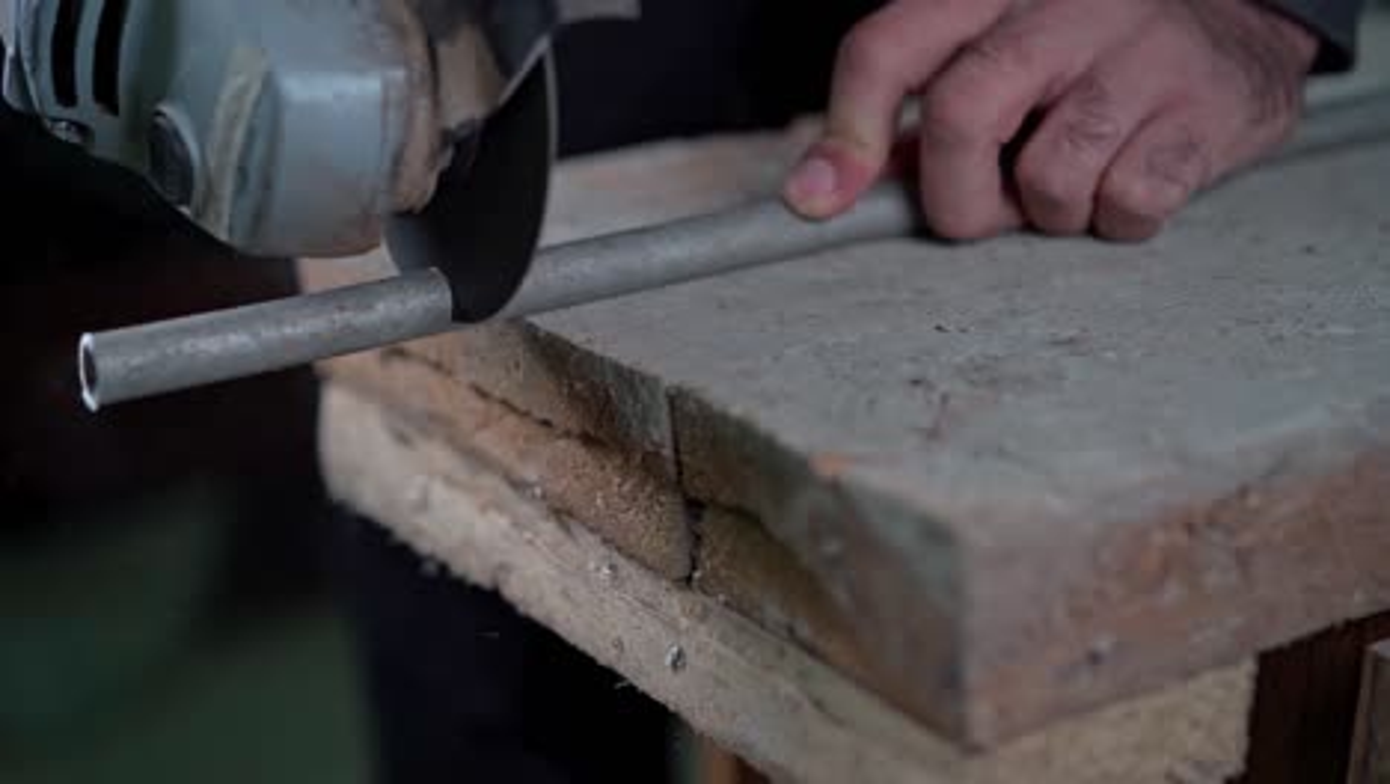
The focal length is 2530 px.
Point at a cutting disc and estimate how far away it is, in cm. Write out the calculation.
Location: (488, 203)
Edge pixels: (455, 319), (550, 60)
Size in pixels = √((550 − 455)² + (319 − 60)²) = 276 px
Physical size ≈ 6.3 cm
Depth = focal length × physical size / size in pixels = 2530 × 6.3 / 276 = 57.8 cm
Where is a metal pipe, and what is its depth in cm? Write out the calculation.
Location: (702, 250)
Edge pixels: (500, 316), (913, 206)
Size in pixels = √((913 − 500)² + (316 − 206)²) = 427 px
Physical size ≈ 10.8 cm
Depth = focal length × physical size / size in pixels = 2530 × 10.8 / 427 = 64.0 cm
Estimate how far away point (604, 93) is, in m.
0.840
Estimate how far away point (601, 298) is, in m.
0.632
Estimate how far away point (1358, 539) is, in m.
0.561
